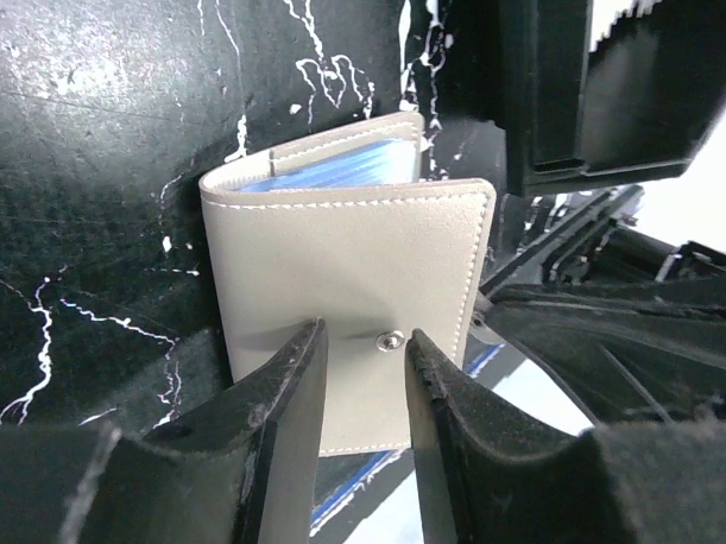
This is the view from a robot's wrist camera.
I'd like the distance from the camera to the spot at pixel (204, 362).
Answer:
~15.9 cm
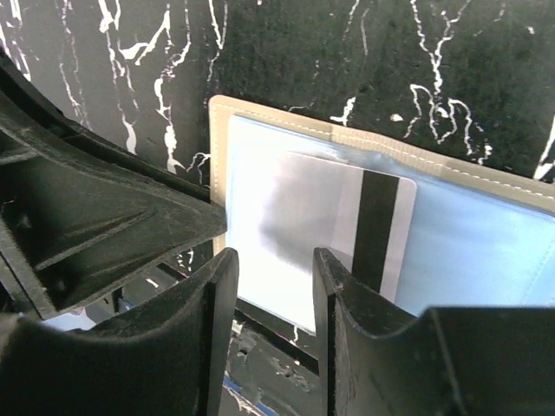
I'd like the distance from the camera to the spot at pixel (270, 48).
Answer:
~14.7 cm
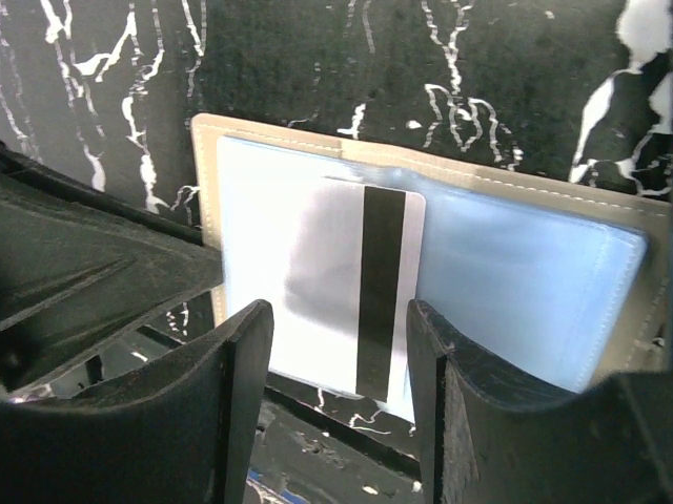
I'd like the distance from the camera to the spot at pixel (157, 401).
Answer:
~6.9 cm
